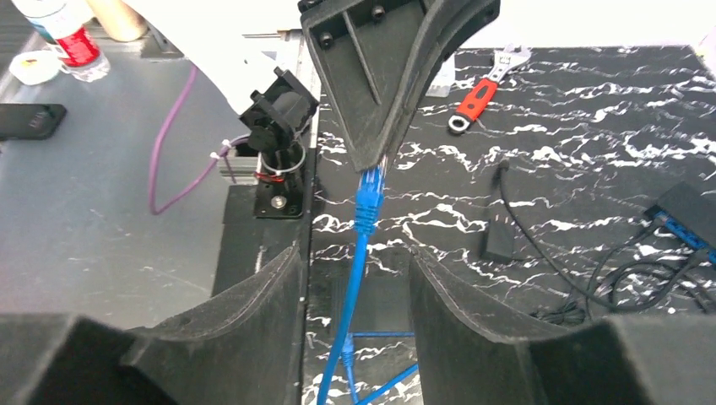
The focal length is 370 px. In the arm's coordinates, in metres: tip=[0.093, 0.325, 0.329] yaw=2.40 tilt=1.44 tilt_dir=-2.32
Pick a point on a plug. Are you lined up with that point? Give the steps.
Plug: pixel (498, 246)
Going straight down, the gripper lands at: (347, 369)
Offset right in the image ~ 0.192 m
Offset up in the image ~ 0.138 m
Image right, in the arm's axes = (cos(yaw), sin(yaw)) = (cos(2.40), sin(2.40)) = (-0.737, 0.675)
Image up, in the arm's axes = (-sin(yaw), cos(yaw)) = (-0.675, -0.737)
Move = offset right * image right + offset up * image up = 0.192 * (-0.737, 0.675) + 0.138 * (-0.675, -0.737) = (-0.235, 0.028) m
Target = tip + move = (0.093, 0.325) + (-0.235, 0.028) = (-0.142, 0.353) m
Length of the move = sqrt((-0.235)**2 + 0.028**2) = 0.237 m
Lined up (within 0.02 m)? 0.237 >= 0.02, so no
